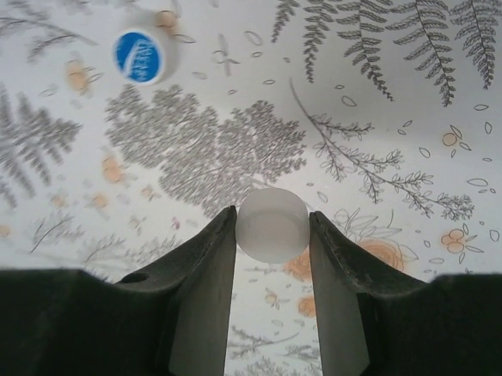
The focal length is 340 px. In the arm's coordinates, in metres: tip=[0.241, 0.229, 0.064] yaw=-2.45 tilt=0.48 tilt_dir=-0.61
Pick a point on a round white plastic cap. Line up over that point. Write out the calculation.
Round white plastic cap: pixel (272, 232)
Spot straight below the gripper: (272, 215)
Offset right in the image: about 0.002 m
Offset up in the image: about -0.002 m
Image right, in the arm's axes = (cos(yaw), sin(yaw)) = (cos(-2.45), sin(-2.45)) = (-0.770, -0.638)
Image up, in the arm's axes = (-sin(yaw), cos(yaw)) = (0.638, -0.770)
Move = offset right * image right + offset up * image up = 0.002 * (-0.770, -0.638) + (-0.002) * (0.638, -0.770) = (-0.003, 0.000) m
Target = tip + move = (0.241, 0.229) + (-0.003, 0.000) = (0.238, 0.229) m
Length of the move = sqrt((-0.003)^2 + 0.000^2) = 0.003 m
Lined up before the move (within 0.02 m)? 0.003 < 0.02, so yes
